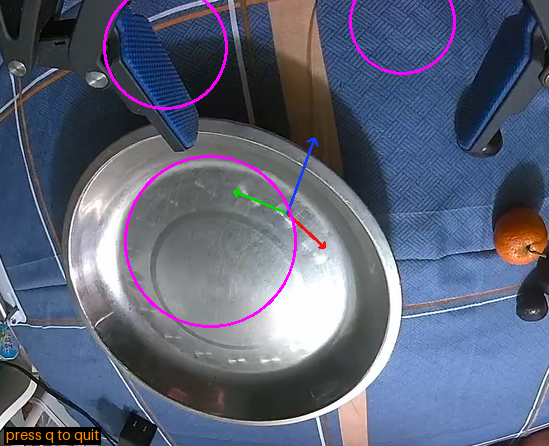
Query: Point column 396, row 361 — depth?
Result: 227 millimetres
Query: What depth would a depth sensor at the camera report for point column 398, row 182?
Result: 179 millimetres
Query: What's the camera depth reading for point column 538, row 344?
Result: 203 millimetres
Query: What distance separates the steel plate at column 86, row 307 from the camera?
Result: 219 millimetres
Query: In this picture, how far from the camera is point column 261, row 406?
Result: 239 millimetres
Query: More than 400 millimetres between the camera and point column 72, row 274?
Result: No
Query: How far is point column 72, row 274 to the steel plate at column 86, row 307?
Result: 30 millimetres
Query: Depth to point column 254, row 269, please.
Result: 217 millimetres
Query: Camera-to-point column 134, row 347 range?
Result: 244 millimetres
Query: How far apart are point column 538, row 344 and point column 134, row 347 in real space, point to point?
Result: 349 millimetres
